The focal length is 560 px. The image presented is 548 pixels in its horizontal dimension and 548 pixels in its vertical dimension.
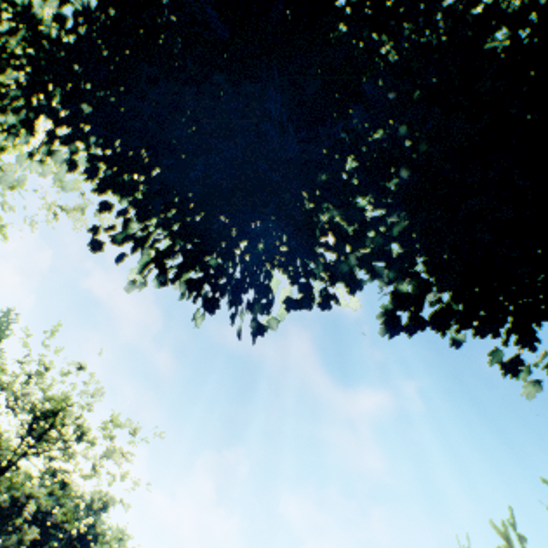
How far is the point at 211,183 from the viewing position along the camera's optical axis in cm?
686

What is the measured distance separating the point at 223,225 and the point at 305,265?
3.73 feet

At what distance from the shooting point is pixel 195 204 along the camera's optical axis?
6.84 metres

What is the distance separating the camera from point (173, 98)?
637 cm

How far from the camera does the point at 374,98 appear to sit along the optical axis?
5642 millimetres

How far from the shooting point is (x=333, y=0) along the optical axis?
31.8ft

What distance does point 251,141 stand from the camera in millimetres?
7015

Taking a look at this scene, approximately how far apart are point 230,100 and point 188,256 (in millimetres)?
4216

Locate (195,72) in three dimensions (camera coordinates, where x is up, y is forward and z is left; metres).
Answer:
(3.86, 11.24, 1.57)

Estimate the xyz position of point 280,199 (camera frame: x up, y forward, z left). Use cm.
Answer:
(88, 692, -6)

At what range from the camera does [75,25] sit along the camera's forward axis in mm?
10636

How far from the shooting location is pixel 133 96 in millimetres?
6152

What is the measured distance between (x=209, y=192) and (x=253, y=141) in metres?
0.82

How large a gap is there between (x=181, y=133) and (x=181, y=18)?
5.21 metres

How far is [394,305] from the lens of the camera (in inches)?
260

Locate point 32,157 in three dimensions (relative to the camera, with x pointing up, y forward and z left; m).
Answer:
(2.31, 11.36, 4.93)
